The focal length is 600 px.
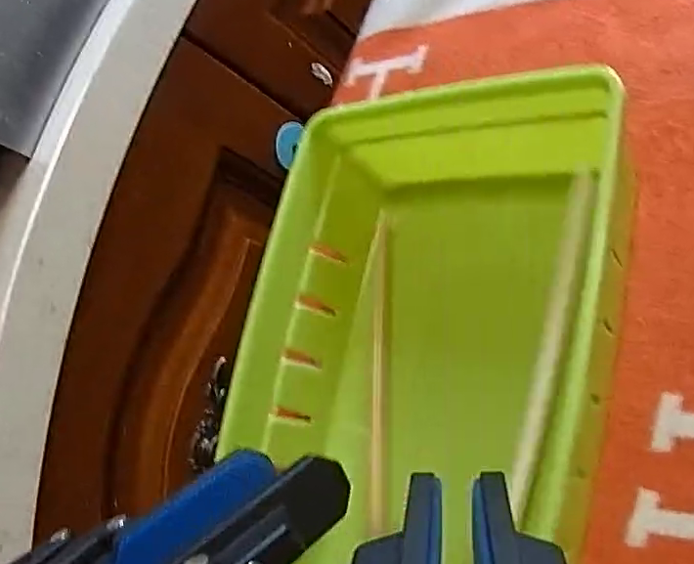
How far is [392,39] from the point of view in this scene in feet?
0.924

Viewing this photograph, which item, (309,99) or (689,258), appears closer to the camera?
(689,258)

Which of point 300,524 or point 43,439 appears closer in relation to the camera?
point 300,524

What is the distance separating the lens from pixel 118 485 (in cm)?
32.1

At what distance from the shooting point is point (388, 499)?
19.6 cm

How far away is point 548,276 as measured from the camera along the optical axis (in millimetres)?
185

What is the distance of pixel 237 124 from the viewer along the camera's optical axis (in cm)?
38.3

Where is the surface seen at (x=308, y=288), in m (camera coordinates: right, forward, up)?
(-0.014, 0.216, -0.002)

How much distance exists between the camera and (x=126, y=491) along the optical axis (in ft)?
1.065

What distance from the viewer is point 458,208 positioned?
21.8 centimetres

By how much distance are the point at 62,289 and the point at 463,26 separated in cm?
22.8

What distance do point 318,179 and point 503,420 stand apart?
0.109 m

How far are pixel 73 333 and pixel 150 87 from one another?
13.8 cm

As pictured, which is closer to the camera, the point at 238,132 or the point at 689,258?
the point at 689,258

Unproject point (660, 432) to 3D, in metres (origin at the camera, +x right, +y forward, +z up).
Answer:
(0.087, 0.147, -0.042)

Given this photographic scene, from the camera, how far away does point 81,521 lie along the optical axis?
294 millimetres

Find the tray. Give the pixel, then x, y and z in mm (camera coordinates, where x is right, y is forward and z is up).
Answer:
(470, 91), at (36, 175, 59)

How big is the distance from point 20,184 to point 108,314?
9.5 centimetres
